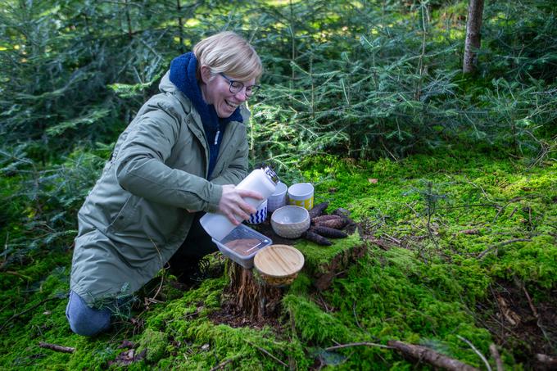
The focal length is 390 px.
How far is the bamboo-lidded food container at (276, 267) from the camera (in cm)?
204.1
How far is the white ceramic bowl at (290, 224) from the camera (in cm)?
239.6
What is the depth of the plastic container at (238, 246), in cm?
229.3
